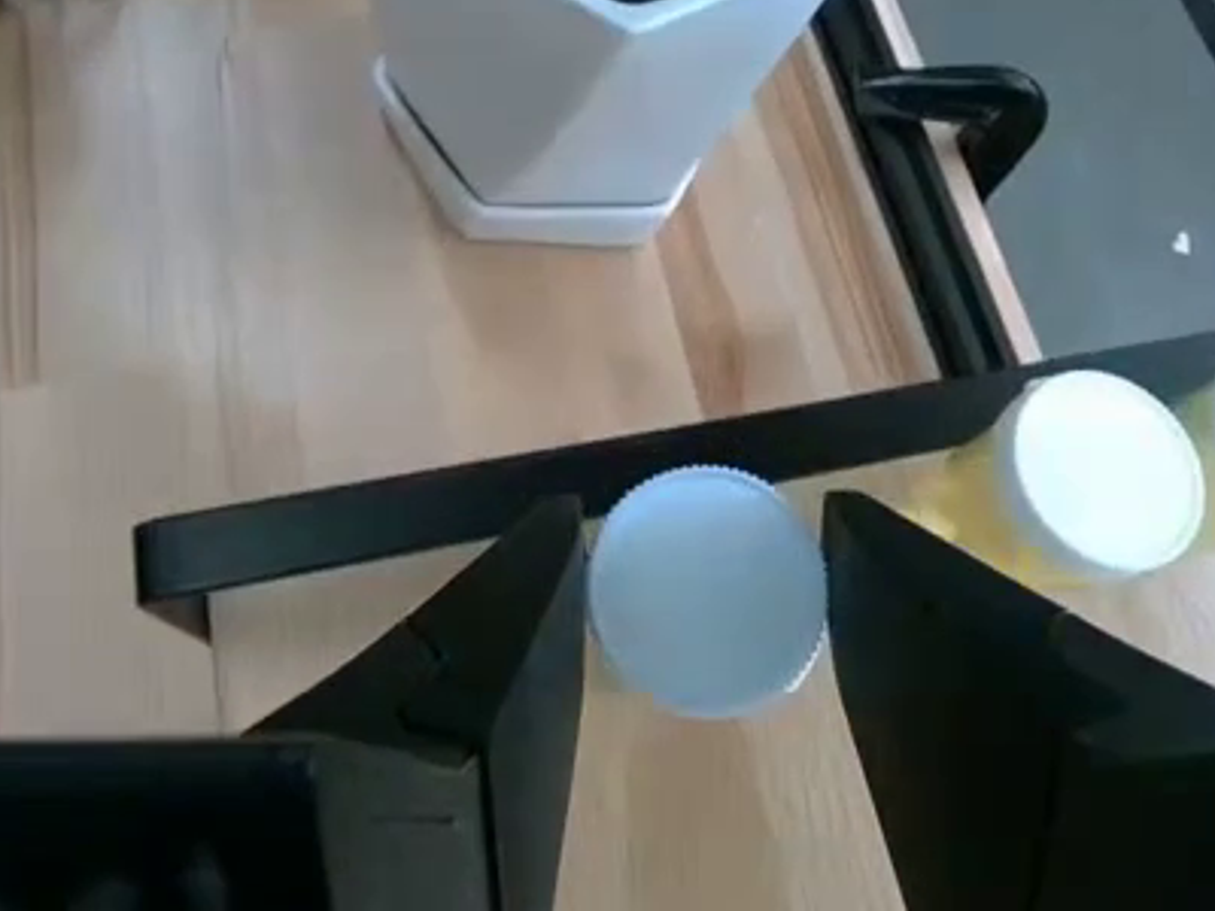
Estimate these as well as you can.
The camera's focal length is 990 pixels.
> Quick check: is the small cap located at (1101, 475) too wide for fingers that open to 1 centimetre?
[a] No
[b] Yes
b
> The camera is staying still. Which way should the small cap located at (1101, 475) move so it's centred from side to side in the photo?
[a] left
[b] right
a
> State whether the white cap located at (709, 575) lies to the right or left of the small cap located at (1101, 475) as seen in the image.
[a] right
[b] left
b
